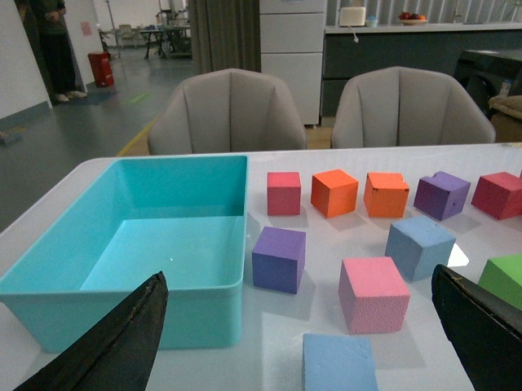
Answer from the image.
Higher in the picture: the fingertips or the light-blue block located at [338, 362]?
the fingertips
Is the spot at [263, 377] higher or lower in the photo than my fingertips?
lower
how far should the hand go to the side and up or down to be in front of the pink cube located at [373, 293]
111 mm right; 187 mm down
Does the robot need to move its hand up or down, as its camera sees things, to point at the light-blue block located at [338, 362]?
down
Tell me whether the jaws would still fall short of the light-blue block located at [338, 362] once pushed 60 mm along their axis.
yes
